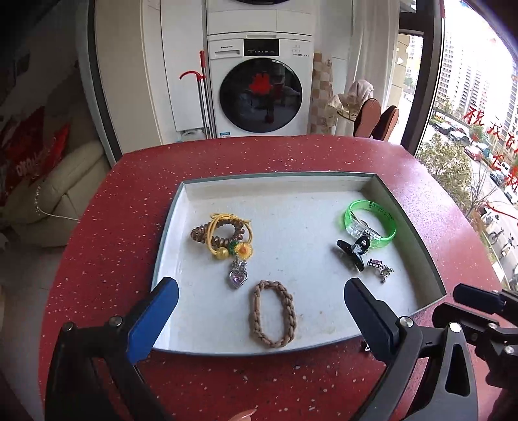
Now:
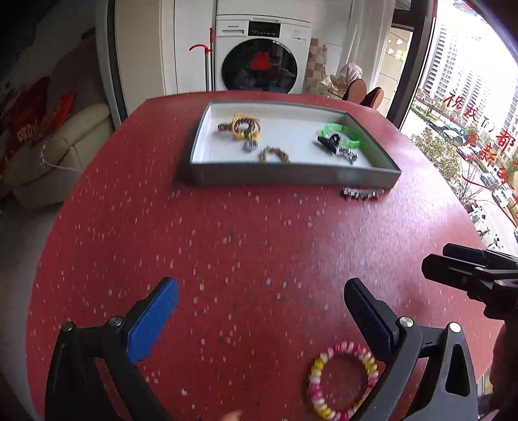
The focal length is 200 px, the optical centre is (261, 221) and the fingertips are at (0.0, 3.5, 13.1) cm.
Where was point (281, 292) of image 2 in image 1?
out of view
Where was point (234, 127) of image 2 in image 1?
[212, 240]
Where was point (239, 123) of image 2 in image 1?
[220, 227]
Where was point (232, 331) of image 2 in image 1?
out of view
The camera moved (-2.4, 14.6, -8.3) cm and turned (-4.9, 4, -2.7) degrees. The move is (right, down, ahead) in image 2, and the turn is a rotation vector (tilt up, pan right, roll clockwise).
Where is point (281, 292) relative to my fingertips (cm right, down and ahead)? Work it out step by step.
In image 1: out of view, so can't triangulate
Depth ≈ 16.1 cm
Right of the camera ≈ 1.7 cm
Down from the camera ≈ 6.0 cm
From the fingertips = (right, down, depth) − fingertips = (1.7, 6.0, 16.1) − (0.0, 3.5, 13.1) = (1.7, 2.5, 3.0) cm
Between the fingers? no
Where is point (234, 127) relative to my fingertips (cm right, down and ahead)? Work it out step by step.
In image 1: (212, 240)
Lens distortion: too large to triangulate
Depth ≈ 28.5 cm
Right of the camera ≈ -4.1 cm
Down from the camera ≈ -14.5 cm
From the fingertips = (right, down, depth) − fingertips = (-4.1, -14.5, 28.5) − (0.0, 3.5, 13.1) = (-4.1, -18.0, 15.4) cm
Between the fingers? no
